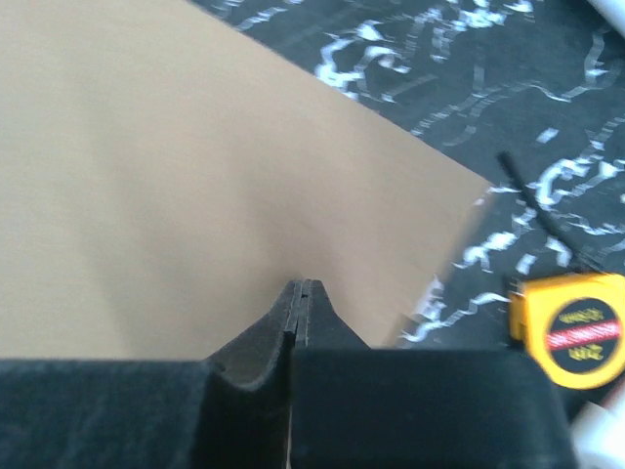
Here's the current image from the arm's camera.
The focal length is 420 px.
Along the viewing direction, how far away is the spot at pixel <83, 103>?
approx. 20.7 centimeters
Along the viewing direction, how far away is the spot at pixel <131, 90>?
approx. 20.8 centimeters
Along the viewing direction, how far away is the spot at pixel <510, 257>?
approx. 22.5 centimeters
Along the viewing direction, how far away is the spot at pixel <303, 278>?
approx. 21.8 centimeters
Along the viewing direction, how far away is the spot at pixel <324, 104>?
approx. 21.3 centimeters
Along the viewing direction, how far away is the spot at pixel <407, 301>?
approx. 22.2 centimeters
